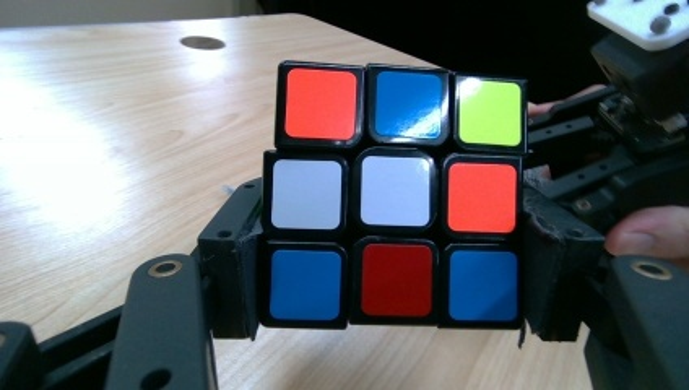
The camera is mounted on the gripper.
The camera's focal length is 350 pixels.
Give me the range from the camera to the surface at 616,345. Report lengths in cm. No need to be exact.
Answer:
6
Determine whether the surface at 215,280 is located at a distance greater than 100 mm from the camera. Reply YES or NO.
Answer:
NO.
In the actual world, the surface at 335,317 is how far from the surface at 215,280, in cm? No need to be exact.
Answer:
3
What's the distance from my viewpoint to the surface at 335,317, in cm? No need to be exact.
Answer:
8
